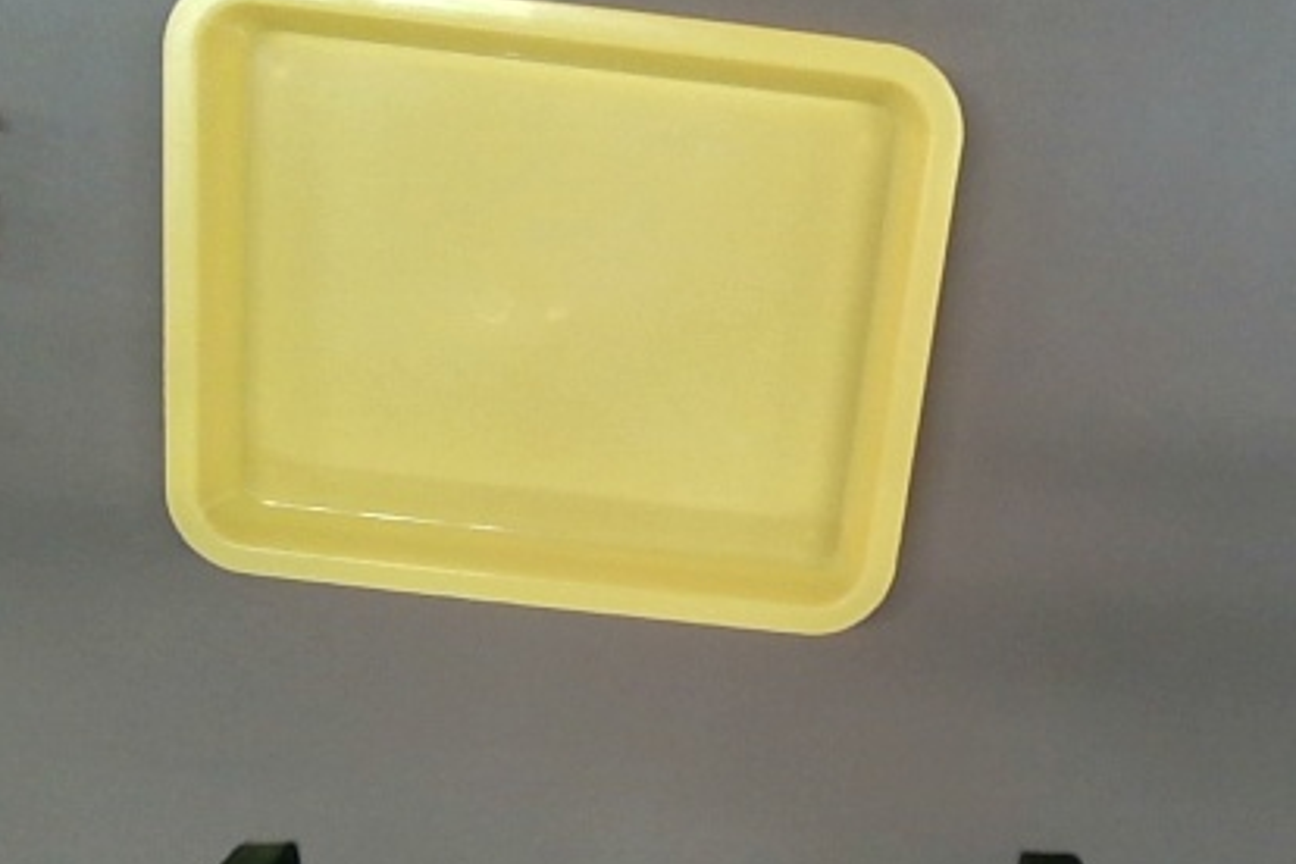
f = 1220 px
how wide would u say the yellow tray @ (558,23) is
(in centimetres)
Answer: 33.5 cm
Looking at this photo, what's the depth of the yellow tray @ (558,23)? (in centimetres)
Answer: 50.2 cm
